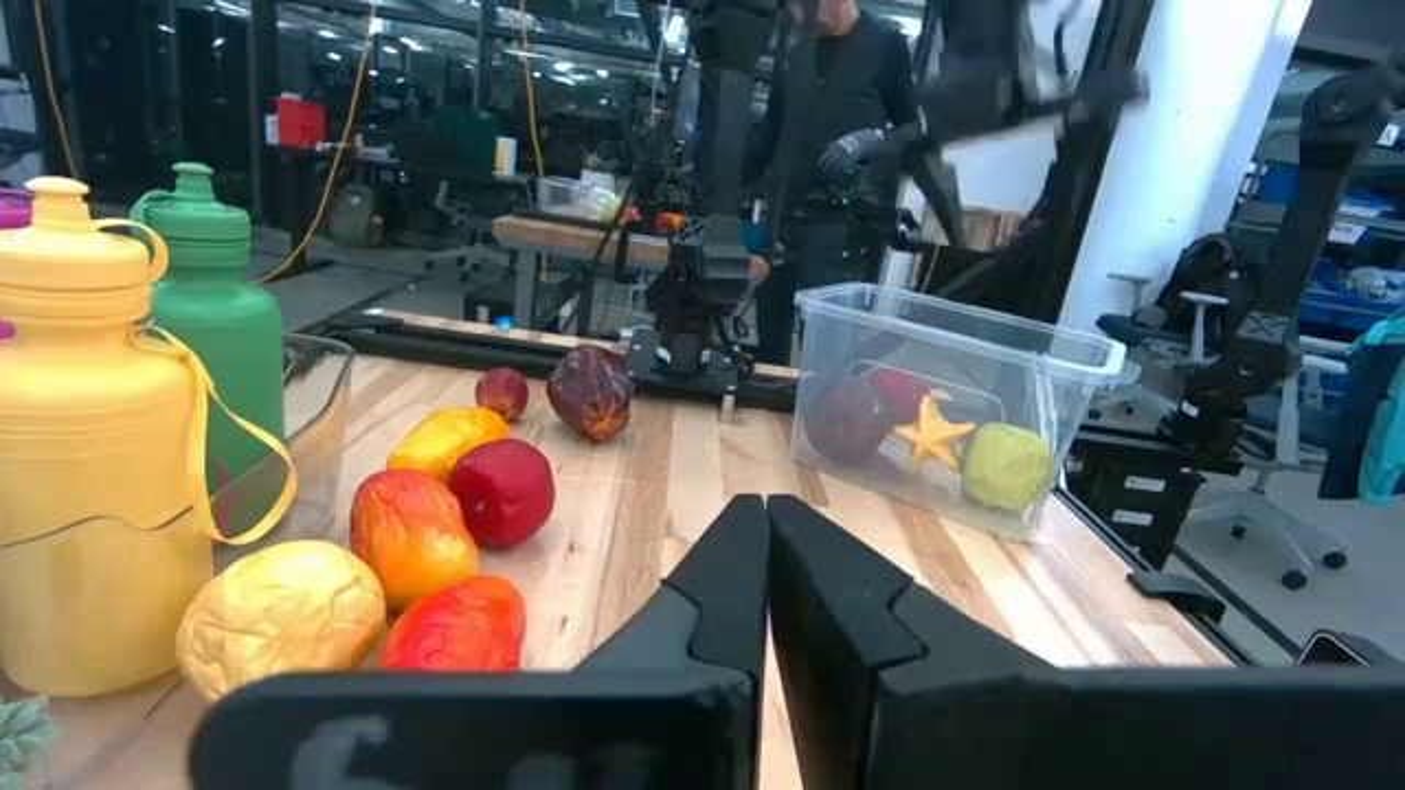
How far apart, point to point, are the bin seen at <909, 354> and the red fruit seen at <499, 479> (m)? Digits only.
0.325
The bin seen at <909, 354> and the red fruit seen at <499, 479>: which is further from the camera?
bin
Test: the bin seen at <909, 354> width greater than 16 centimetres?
Yep
